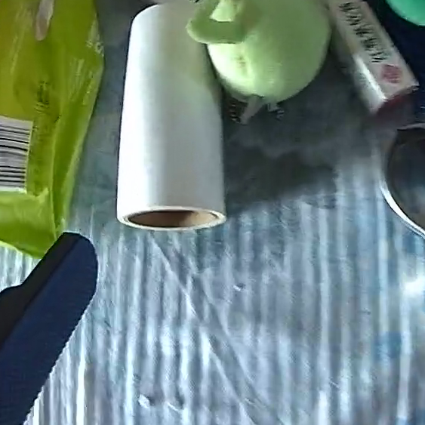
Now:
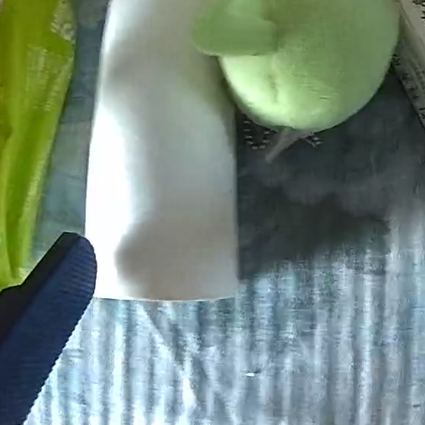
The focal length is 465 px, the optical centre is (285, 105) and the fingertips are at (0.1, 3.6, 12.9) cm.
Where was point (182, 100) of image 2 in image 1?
[184, 92]
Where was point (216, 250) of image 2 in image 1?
[209, 197]
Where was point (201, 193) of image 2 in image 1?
[199, 157]
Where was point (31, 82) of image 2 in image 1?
[72, 82]
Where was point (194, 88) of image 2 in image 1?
[193, 82]
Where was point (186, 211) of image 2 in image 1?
[188, 171]
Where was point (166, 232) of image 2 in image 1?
[173, 188]
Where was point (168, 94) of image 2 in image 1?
[174, 88]
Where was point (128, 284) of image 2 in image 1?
[145, 228]
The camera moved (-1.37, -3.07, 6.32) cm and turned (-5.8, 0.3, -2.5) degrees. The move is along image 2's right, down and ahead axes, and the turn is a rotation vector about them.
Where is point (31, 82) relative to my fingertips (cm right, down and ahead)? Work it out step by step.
Same point in image 1: (72, 82)
Lens distortion: significant, but it mostly cancels in the depth
Corrected for the turn = (72, 82) rotated by (5.8, -0.3, 2.5) degrees = (69, 25)
Shift in y = 25 - 82 = -57 px
Pixels from centre = 25 - 105 = -80 px
Depth = (focal length · move down - pixels from centre · move ahead) / shift = (465 · (-3.07) - (-80) · 6.32) / (-57) = (-1427.55 - (-505.6)) / (-57) = -921.95 / (-57) = 16.2 cm
Right of the camera ≈ -9.9 cm
Down from the camera ≈ -0.9 cm
From the fingertips = (right, down, depth) - fingertips = (-9.9, -0.9, 16.2) - (0.1, 3.6, 12.9) = (-10.0, -4.5, 3.3) cm
Would closing now pinch that exact spot? no
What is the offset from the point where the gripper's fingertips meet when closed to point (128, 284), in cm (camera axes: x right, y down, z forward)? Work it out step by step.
Same point in image 1: (145, 228)
Lens distortion: too large to triangulate
Depth by eye ≈ 11.2 cm
Right of the camera ≈ -4.2 cm
Down from the camera ≈ 4.8 cm
From the fingertips = (right, down, depth) - fingertips = (-4.2, 4.8, 11.2) - (0.1, 3.6, 12.9) = (-4.3, 1.2, -1.7) cm
Would closing now pinch that exact spot? maybe
